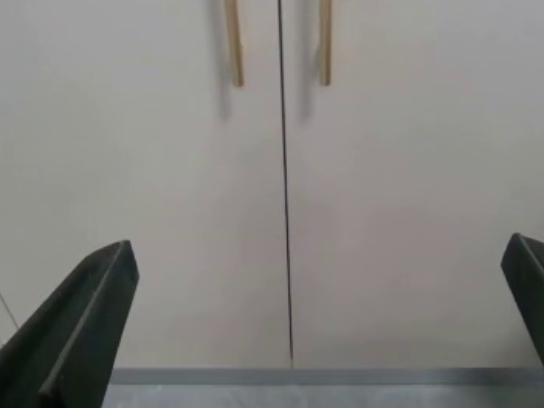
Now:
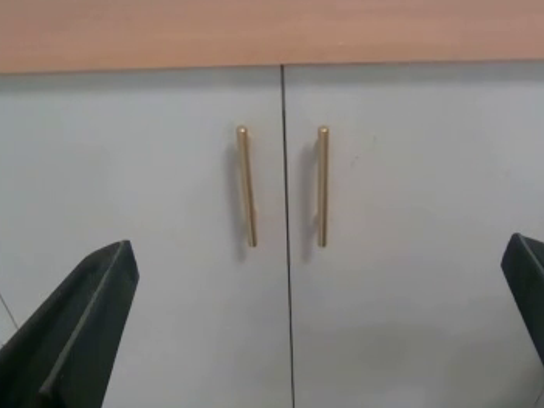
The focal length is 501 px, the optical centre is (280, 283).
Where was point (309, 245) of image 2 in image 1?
[308, 95]
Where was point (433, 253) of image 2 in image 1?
[461, 107]
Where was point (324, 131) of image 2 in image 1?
out of view
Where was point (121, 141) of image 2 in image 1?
out of view
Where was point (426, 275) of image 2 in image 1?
[453, 140]
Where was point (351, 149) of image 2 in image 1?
out of view
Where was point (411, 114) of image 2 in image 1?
out of view
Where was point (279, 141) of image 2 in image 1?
out of view
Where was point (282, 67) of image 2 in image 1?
out of view
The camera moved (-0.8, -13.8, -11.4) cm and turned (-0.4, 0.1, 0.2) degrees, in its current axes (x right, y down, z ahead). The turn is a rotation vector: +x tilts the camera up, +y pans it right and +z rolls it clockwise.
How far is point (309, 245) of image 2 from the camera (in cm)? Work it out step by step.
In image 1: (308, 95)
Lens distortion: small
Corrected for the turn = (308, 95) rotated by (0.4, -0.1, -0.2) degrees = (307, 91)
Parallax in y = 91 - 245 = -154 px
Pixels from centre = 91 - 283 = -192 px
Depth = (focal length * move down - pixels from centre * move ahead) / parallax = (501 * (-13.8) - (-192) * (-11.4)) / (-154) = (-6913.8 - 2188.8) / (-154) = -9102.6 / (-154) = 59.1 cm
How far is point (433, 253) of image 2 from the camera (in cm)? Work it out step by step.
In image 1: (461, 107)
Lens distortion: small
Corrected for the turn = (461, 107) rotated by (0.4, -0.1, -0.2) degrees = (460, 103)
Parallax in y = 103 - 253 = -150 px
Pixels from centre = 103 - 283 = -180 px
Depth = (focal length * move down - pixels from centre * move ahead) / parallax = (501 * (-13.8) - (-180) * (-11.4)) / (-150) = (-6913.8 - 2052) / (-150) = -8965.8 / (-150) = 59.8 cm
